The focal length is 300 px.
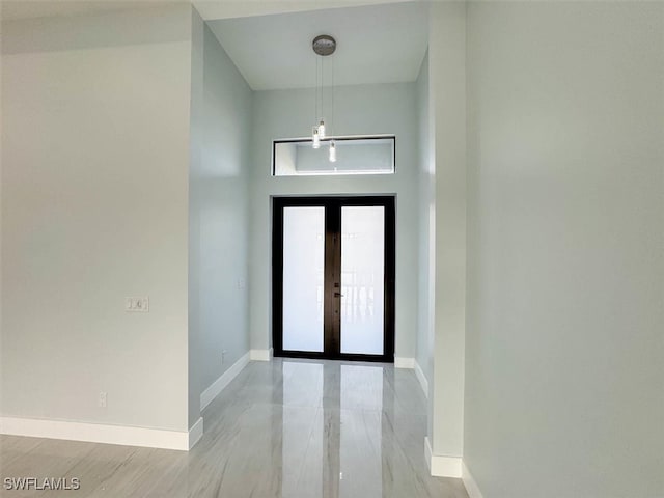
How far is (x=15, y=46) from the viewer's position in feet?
8.14

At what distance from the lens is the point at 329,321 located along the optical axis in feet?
14.1

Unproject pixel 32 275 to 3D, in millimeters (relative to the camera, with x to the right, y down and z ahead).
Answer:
(-2457, 217, 2455)

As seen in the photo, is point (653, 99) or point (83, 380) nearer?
point (653, 99)

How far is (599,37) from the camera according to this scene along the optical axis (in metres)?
0.90

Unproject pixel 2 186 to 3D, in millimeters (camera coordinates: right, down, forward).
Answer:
(-2745, -523, 2492)

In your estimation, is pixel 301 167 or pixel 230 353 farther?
pixel 301 167

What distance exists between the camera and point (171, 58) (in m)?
2.32

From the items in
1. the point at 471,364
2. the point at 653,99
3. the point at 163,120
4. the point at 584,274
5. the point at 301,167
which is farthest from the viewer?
the point at 301,167

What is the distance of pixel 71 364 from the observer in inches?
95.0

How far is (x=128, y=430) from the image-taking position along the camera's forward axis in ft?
7.68

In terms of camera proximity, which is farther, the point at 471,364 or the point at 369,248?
the point at 369,248

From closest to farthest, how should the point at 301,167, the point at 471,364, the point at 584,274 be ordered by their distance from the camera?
the point at 584,274, the point at 471,364, the point at 301,167

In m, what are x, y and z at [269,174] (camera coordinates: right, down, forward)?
(-0.87, -1.03, 4.14)

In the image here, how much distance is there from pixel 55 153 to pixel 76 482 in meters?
2.43

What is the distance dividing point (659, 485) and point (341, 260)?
365cm

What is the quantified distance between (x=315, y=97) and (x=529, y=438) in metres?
4.14

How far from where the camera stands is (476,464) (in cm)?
179

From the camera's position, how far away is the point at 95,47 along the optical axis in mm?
2408

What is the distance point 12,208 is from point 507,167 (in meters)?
3.65

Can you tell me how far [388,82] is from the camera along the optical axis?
3.91m

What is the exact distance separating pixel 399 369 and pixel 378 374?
0.33 meters

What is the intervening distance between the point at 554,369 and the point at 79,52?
3754 millimetres
